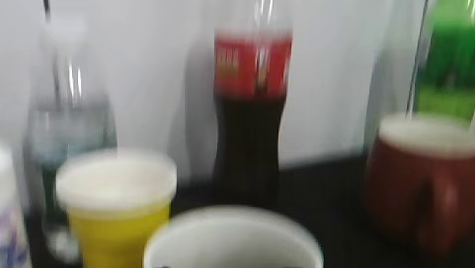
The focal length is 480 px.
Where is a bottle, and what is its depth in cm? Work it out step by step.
Location: (70, 116)
Endpoints: (27, 138), (116, 138)
Size in pixels = 116 - 27 = 89 px
True size ≈ 6.2 cm
Depth = focal length × true size / size in pixels = 480 × 6.2 / 89 = 33.4 cm
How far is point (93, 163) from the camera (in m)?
0.326
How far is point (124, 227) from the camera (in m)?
0.280
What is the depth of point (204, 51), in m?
0.445
